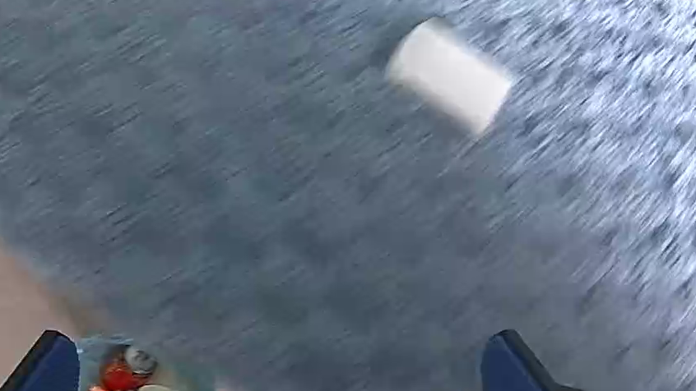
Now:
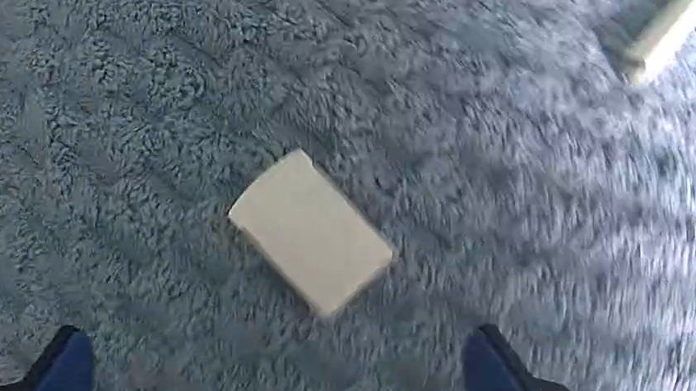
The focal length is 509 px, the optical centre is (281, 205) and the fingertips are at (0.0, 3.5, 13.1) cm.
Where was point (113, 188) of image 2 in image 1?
[284, 75]
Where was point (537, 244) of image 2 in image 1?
[598, 68]
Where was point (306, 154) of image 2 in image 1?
[428, 28]
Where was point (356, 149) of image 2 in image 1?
[459, 21]
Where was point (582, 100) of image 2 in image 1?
out of view
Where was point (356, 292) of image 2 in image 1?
[493, 114]
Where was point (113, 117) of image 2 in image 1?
[269, 25]
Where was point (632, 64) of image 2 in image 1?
out of view
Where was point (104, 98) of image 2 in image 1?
[257, 13]
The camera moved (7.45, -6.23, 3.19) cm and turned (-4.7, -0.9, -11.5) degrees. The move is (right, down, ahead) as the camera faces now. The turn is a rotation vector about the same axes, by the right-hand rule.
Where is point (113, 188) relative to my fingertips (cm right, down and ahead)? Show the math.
In image 1: (284, 75)
Lens distortion: small
With the camera's turn undone = (284, 75) rotated by (4.7, 0.9, 11.5) degrees = (323, 34)
Parallax in x = 323 − 113 = 210 px
Pixels from centre = 323 − 281 = 42 px
Depth = (focal length × move right − pixels from centre × move ahead) ÷ parallax = (509 × 7.45 − 42 × 3.19) ÷ 210 = (3792.05 − 133.98) ÷ 210 = 3658.07 ÷ 210 = 17.4 cm
Right of the camera ≈ -6.0 cm
Down from the camera ≈ -0.6 cm
From the fingertips = (right, down, depth) − fingertips = (-6.0, -0.6, 17.4) − (0.0, 3.5, 13.1) = (-6.0, -4.1, 4.3) cm
Would the fingertips close on that exact spot? no
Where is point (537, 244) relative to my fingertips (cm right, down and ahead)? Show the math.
In image 1: (598, 68)
Lens distortion: too large to triangulate
Estimated depth ≈ 16.0 cm
Right of the camera ≈ 8.9 cm
Down from the camera ≈ 1.3 cm
From the fingertips = (right, down, depth) − fingertips = (8.9, 1.3, 16.0) − (0.0, 3.5, 13.1) = (8.9, -2.2, 2.9) cm
Would the fingertips close on that exact spot? no
